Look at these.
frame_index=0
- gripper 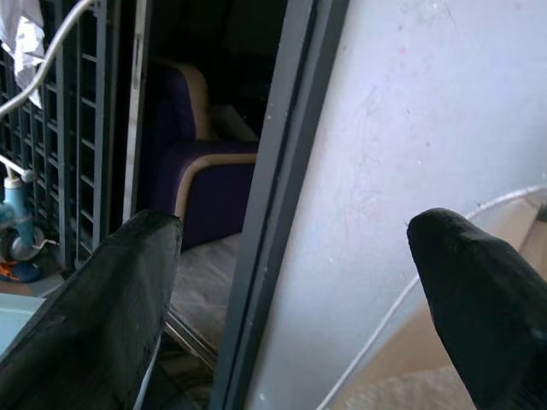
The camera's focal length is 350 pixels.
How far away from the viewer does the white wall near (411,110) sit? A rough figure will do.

20 inches

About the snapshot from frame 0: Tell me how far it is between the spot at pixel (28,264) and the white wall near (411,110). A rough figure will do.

54 inches

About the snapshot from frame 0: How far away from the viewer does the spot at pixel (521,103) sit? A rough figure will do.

16 inches

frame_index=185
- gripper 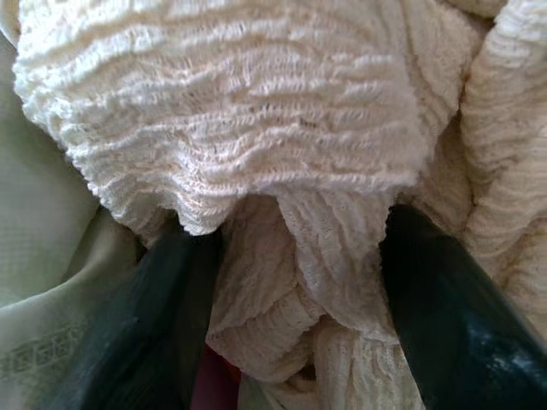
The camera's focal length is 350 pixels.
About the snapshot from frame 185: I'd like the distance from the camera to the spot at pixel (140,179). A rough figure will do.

3 inches

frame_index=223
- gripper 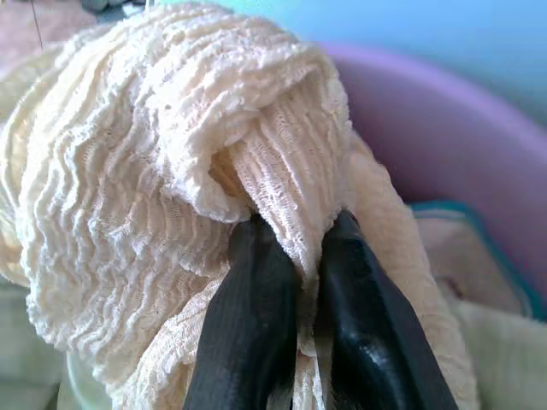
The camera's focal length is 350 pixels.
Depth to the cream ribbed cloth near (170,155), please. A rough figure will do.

3 inches

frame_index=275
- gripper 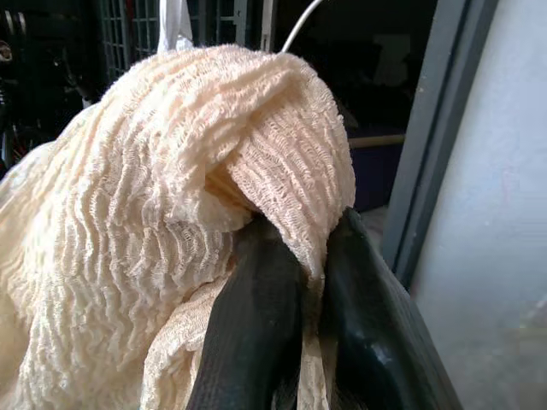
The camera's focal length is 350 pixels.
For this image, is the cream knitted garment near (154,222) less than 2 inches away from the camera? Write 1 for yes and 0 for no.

0

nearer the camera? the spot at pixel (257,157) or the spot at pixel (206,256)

The spot at pixel (257,157)

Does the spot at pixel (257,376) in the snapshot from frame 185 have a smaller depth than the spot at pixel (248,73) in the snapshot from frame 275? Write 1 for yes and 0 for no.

0

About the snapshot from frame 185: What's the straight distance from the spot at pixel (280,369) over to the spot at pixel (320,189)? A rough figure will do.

3 inches

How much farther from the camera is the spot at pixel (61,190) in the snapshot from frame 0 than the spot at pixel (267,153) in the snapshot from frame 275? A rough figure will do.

45 inches

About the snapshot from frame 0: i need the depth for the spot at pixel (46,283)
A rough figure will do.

48 inches

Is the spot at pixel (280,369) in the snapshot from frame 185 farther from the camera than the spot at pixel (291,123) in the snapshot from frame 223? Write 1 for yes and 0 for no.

1

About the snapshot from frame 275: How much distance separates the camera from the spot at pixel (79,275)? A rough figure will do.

4 inches

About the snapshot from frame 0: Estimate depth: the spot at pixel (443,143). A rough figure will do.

19 inches

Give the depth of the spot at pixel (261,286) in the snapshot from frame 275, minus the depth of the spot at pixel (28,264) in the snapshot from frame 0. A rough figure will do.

-47 inches

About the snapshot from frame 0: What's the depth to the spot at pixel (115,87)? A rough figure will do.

41 inches

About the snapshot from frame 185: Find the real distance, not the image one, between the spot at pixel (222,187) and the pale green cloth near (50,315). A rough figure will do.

2 inches

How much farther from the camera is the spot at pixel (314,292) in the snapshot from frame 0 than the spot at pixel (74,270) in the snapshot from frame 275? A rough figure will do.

23 inches

